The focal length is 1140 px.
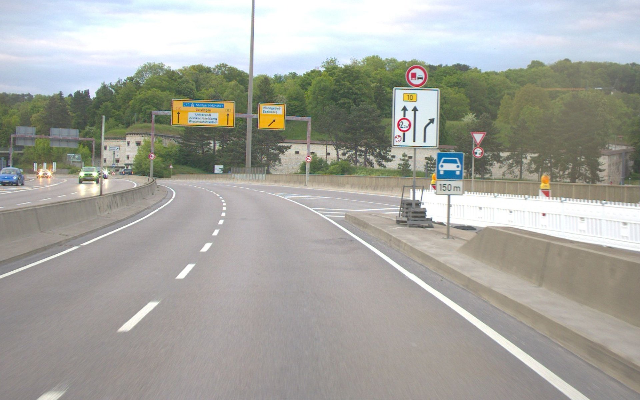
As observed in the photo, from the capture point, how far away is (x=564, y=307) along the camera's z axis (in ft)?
39.8

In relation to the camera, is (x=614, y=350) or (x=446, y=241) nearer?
(x=614, y=350)

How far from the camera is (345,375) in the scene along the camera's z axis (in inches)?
357

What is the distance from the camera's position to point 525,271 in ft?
51.7

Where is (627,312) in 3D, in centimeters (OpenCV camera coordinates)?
(298, 111, 1101)

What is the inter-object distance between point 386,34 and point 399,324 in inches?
533

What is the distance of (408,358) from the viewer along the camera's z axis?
9959 millimetres

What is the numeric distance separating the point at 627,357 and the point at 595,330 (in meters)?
1.46

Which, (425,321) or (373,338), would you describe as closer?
(373,338)

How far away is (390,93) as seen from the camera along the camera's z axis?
30.4 meters

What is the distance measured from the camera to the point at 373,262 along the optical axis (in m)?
20.9

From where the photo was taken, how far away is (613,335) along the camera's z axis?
994 centimetres

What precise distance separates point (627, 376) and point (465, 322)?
380cm

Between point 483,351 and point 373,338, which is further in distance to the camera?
point 373,338

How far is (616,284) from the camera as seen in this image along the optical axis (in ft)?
37.9

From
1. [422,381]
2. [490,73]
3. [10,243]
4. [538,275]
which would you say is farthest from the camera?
[490,73]

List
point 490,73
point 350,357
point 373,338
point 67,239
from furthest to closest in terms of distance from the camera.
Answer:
point 490,73 → point 67,239 → point 373,338 → point 350,357

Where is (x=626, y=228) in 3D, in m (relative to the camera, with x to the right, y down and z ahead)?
(6.60, 0.70, 24.47)

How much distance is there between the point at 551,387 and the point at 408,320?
160 inches

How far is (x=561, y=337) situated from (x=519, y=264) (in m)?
5.45

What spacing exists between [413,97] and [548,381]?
22120 millimetres

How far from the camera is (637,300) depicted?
35.5 ft

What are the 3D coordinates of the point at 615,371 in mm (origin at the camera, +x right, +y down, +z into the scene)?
(2351, 1377, 9009)
